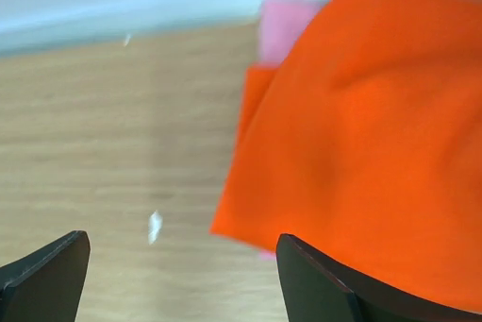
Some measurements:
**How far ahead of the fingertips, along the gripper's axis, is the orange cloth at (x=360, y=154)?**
10.5 centimetres.

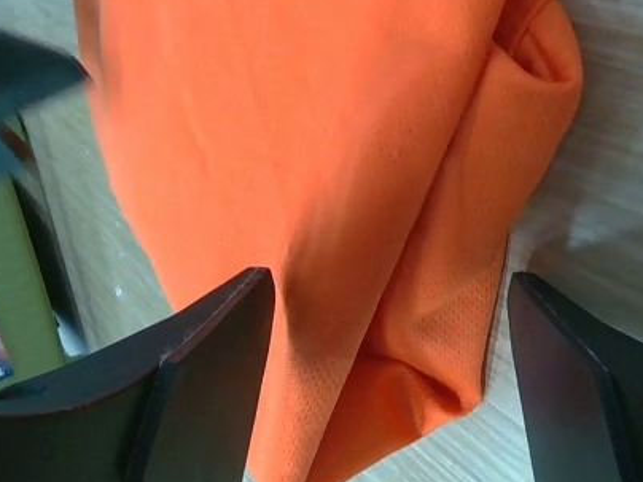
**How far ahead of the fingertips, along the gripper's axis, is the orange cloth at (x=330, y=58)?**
3.4 centimetres.

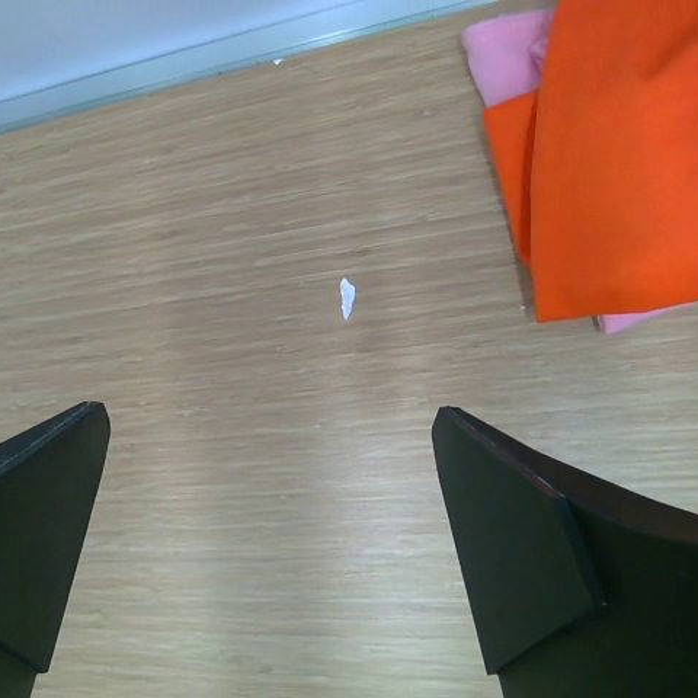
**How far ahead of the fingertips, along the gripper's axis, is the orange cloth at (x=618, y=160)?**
19.3 centimetres.

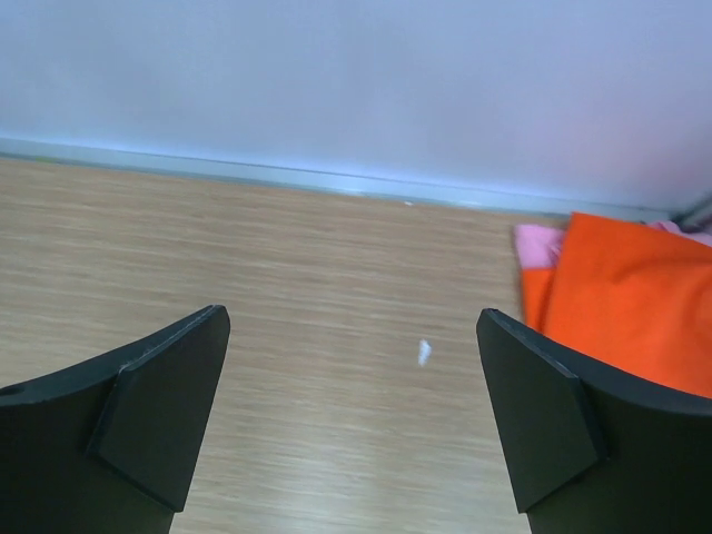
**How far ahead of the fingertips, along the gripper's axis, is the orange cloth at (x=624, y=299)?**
17.5 centimetres.

